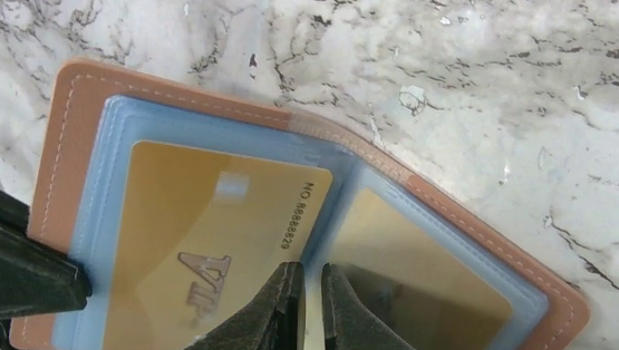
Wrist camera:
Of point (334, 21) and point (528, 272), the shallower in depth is point (528, 272).
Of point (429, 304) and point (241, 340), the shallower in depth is point (241, 340).
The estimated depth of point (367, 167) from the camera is fourteen centimetres.
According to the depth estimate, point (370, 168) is fourteen centimetres from the camera.
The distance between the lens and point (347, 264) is fourteen centimetres.
